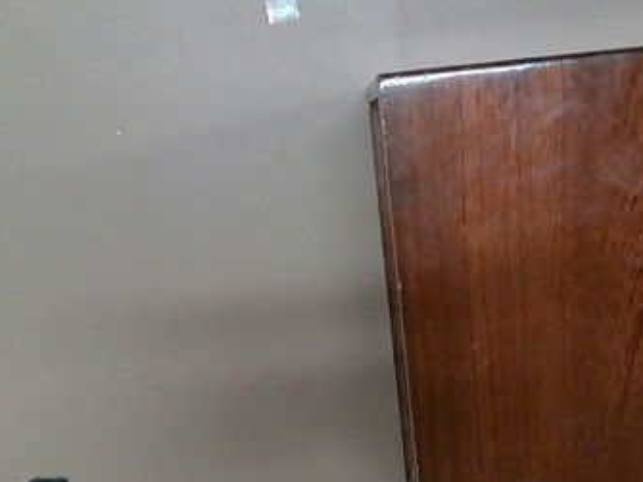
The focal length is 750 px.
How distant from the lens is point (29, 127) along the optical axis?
0.60 m

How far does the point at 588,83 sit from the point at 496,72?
49 millimetres

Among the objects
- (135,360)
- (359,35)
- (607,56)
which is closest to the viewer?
(607,56)

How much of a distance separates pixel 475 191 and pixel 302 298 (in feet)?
0.84

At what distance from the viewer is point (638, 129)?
38.6 cm

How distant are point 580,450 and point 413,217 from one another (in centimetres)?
16.2

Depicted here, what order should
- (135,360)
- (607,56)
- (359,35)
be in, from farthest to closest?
(135,360), (359,35), (607,56)

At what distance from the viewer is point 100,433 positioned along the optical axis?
638 mm

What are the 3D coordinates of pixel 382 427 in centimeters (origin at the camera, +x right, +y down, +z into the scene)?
(5.2, 15.7, 63.3)

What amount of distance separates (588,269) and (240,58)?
323mm

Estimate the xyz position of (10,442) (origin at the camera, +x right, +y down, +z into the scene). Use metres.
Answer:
(-0.264, 0.171, 0.641)

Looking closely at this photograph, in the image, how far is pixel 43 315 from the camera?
2.045ft

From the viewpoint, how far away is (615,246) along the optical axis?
0.40 meters

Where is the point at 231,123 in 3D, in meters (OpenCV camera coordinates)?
(-0.072, -0.094, 0.595)

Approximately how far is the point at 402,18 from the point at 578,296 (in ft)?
0.93

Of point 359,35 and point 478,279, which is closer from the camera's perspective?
point 478,279

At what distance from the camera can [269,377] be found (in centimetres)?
62.8

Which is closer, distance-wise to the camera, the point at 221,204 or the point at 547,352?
the point at 547,352

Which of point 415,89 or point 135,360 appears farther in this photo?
point 135,360

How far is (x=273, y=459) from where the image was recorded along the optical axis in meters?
0.64

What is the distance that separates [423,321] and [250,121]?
0.26 metres

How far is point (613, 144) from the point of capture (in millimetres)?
388

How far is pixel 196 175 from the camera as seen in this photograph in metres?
0.60
